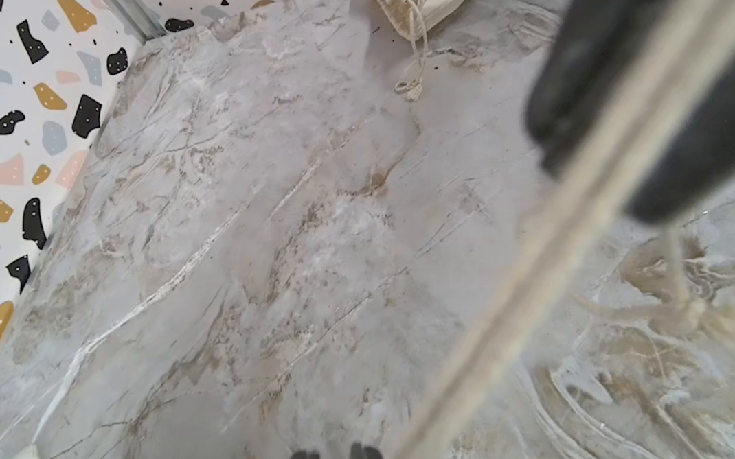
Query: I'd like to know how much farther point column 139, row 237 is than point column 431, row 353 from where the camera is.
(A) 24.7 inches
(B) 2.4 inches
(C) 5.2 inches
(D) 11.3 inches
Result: C
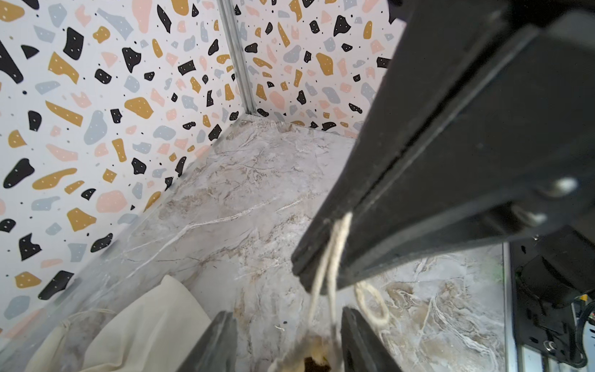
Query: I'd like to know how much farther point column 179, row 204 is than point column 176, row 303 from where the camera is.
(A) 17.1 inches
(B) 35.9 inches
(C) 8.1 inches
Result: C
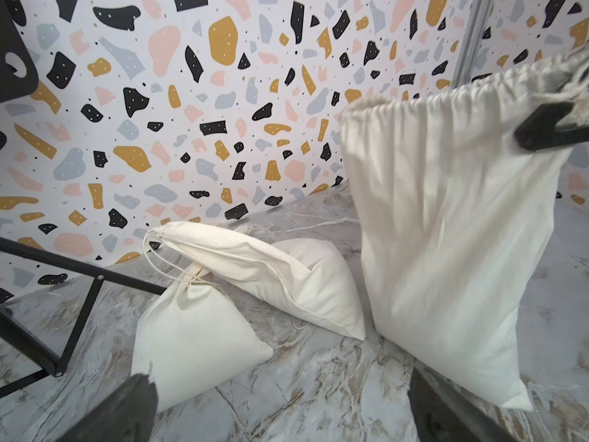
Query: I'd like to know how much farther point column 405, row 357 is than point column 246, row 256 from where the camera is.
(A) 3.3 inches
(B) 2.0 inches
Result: B
